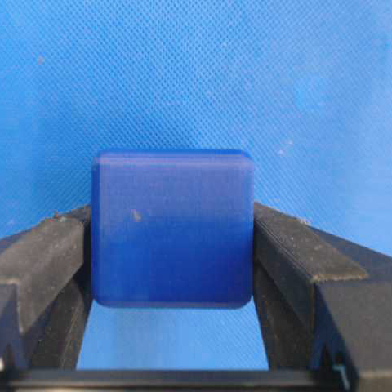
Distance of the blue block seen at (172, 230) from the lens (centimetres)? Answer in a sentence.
The camera is separated from the blue block seen at (172, 230) by 13.1 centimetres.
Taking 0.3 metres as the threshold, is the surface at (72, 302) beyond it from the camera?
No
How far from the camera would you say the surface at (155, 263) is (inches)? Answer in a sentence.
Along the camera's viewing axis, the surface at (155, 263) is 5.2 inches out.
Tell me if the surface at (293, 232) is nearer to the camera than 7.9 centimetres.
No
